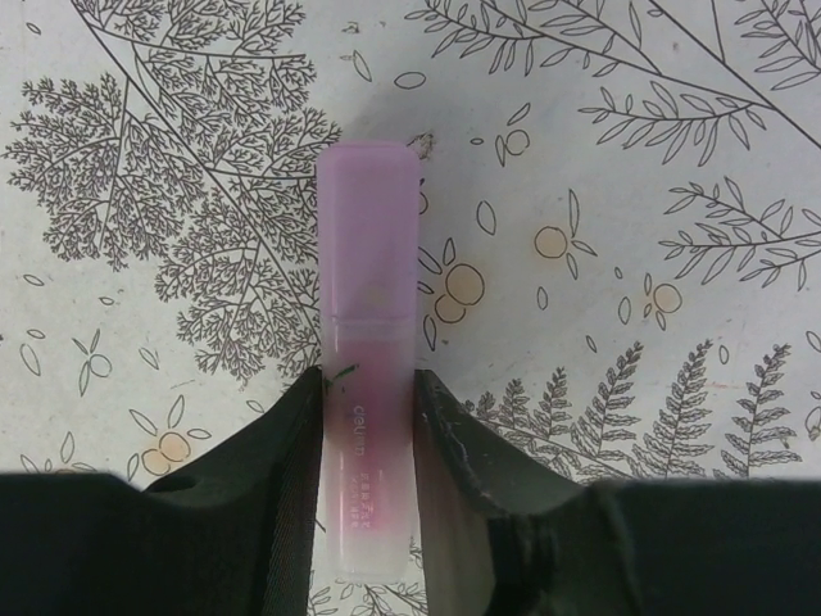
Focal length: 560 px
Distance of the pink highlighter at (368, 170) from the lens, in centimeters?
I'd estimate 12.2 centimeters.
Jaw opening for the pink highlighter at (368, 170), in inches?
About 0.9 inches, judging by the image.
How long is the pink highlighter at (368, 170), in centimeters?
Around 11.4 centimeters long.
